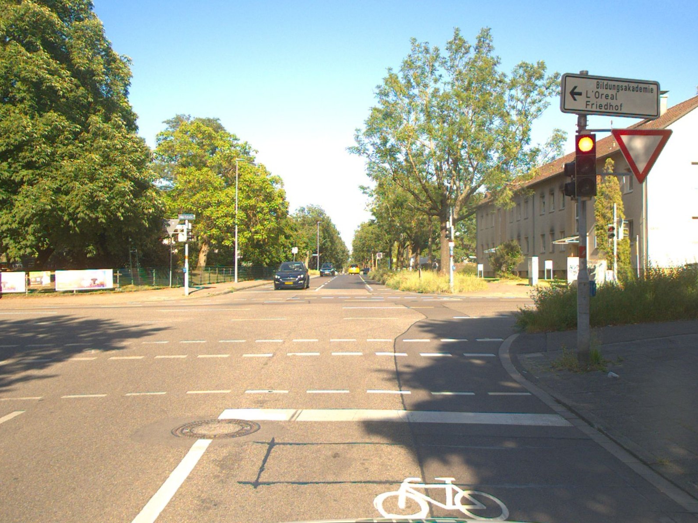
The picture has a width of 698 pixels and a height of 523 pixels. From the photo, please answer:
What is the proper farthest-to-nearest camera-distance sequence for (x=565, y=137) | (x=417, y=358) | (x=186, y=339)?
(x=565, y=137)
(x=186, y=339)
(x=417, y=358)

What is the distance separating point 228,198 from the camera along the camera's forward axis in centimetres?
5173

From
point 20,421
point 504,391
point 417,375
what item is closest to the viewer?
point 20,421

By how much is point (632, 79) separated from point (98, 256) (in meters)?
29.2

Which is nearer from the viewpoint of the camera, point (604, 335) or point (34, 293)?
point (604, 335)

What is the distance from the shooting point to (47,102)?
30.9 metres

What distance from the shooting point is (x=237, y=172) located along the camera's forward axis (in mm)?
51993

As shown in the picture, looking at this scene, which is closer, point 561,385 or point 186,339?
point 561,385

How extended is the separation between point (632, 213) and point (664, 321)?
26463mm

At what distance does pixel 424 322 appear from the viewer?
16.9m

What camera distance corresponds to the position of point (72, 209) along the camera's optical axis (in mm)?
28945

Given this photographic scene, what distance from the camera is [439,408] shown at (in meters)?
7.34

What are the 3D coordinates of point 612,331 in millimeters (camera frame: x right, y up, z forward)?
(4775, -1215, 12599)

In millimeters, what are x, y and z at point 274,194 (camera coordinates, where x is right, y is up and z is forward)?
(-5586, 4775, 52876)

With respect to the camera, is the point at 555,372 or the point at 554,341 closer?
the point at 555,372

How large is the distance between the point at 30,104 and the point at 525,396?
28.2 m

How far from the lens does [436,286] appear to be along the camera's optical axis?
33.5 meters

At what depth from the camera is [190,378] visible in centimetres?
923

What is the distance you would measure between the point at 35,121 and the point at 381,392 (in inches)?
1082

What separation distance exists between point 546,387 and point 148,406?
465 centimetres

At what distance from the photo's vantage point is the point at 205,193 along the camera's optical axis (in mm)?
50526

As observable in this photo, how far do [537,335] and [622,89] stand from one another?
5.11 meters

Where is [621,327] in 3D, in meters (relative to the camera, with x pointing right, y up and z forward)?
(5.13, -1.19, 13.12)
